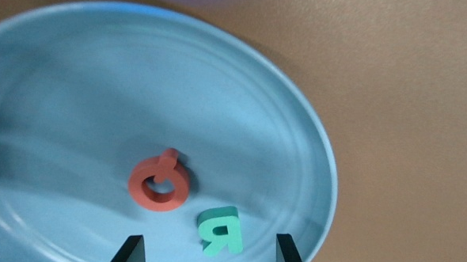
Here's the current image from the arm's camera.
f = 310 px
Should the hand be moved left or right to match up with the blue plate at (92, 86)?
My answer: left.
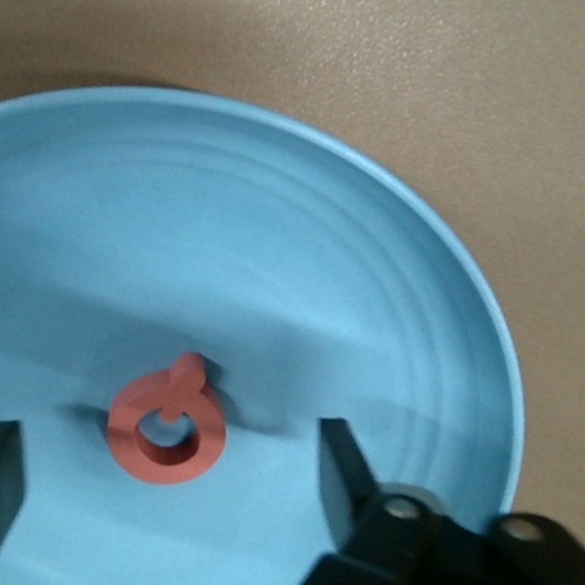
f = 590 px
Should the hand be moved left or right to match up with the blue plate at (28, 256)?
My answer: left.
